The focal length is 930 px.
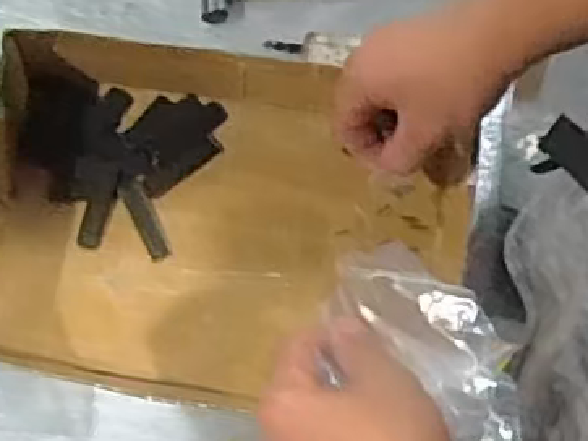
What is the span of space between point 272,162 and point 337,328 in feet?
0.706

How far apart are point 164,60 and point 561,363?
32.5cm

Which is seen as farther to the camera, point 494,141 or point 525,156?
point 525,156

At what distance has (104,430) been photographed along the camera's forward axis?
604mm

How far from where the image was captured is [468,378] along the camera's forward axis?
425mm

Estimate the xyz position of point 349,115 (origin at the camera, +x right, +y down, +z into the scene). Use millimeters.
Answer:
(33, -62, 553)

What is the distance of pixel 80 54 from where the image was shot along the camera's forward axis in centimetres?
62.8

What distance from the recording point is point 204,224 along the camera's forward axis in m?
0.630

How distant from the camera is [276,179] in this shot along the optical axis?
0.643 meters

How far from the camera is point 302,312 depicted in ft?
2.025

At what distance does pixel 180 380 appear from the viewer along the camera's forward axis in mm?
602

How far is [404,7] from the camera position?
0.691 meters

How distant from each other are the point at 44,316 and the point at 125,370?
6.4cm

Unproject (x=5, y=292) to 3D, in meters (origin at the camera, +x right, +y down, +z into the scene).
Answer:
(-0.189, 0.047, 0.609)

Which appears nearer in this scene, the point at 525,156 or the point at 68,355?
the point at 68,355

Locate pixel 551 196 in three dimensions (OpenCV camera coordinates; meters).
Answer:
(0.145, -0.013, 0.521)

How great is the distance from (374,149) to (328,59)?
0.103 m

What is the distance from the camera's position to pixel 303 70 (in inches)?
23.96

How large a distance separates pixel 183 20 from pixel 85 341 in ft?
0.800

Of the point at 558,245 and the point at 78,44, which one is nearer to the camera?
the point at 558,245

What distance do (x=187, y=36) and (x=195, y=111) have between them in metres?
0.062

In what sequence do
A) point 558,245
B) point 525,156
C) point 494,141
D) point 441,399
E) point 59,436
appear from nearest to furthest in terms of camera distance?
point 441,399
point 558,245
point 59,436
point 494,141
point 525,156

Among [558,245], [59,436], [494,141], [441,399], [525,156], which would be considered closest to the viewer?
[441,399]
